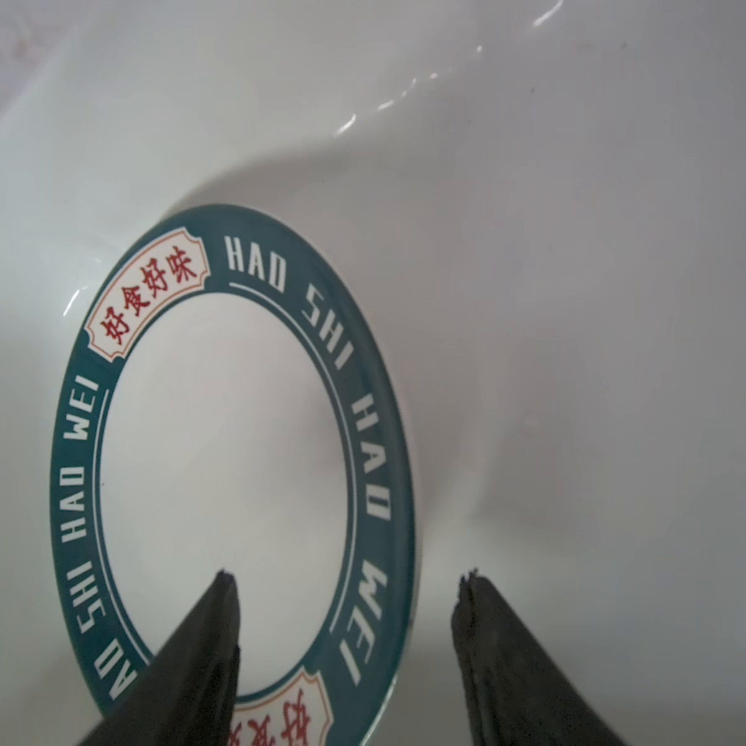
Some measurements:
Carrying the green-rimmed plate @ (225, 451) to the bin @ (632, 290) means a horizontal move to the right in the frame.
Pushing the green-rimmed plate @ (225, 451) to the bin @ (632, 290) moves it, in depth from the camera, closer
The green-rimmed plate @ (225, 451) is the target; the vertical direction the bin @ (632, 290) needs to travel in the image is down.
